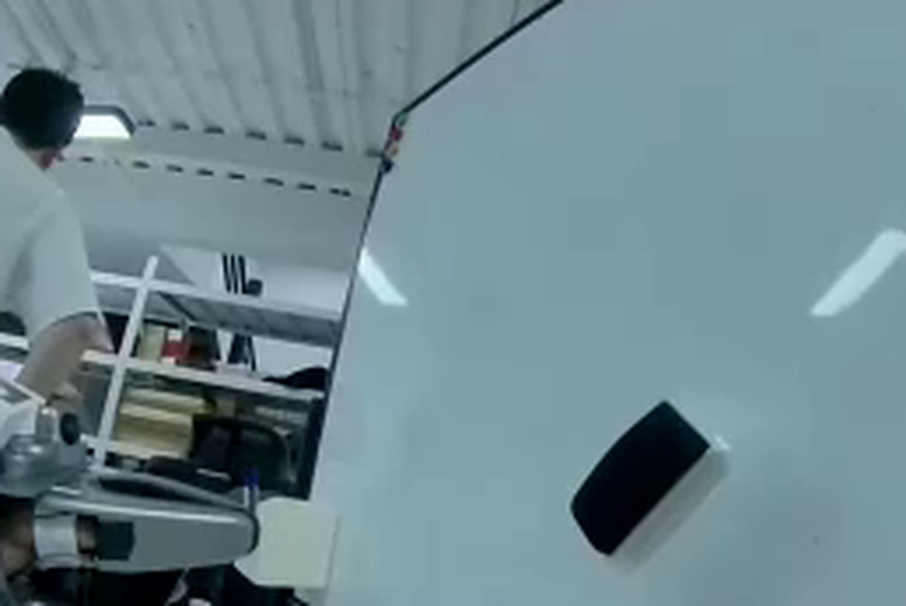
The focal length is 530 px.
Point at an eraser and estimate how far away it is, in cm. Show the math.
Location: (641, 481)
Endpoints: (592, 548), (695, 428)
Size in pixels = sqrt((695 - 592)^2 + (548 - 428)^2) = 158 px
Actual size ≈ 11.5 cm
Depth = focal length * actual size / size in pixels = 530 * 11.5 / 158 = 38.6 cm
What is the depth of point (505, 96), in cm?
74.9
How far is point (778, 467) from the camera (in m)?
0.324
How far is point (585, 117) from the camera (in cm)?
59.0
